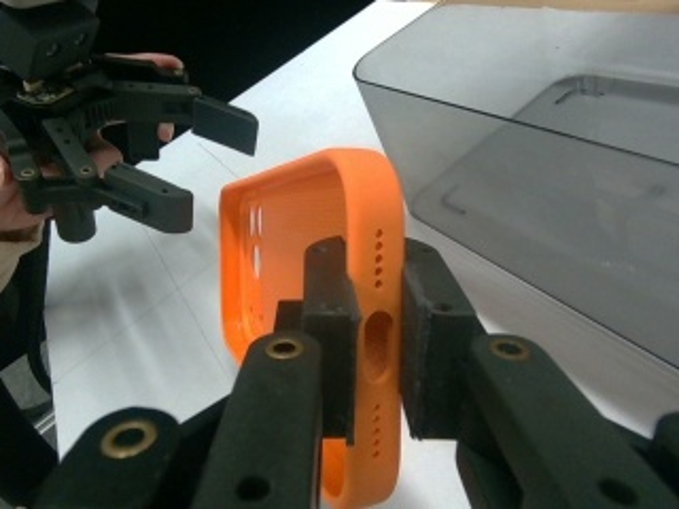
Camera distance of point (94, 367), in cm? 30.7 cm, roughly.
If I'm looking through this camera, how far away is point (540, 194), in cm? Point (540, 194) sits about 17.5 cm away.
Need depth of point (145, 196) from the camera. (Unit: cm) Roughly 19.9 cm from the viewpoint.
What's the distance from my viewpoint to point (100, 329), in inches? That's 13.1 in.
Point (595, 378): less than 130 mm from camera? No.
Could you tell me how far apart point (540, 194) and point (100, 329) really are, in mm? Roughly 306 mm in a straight line.
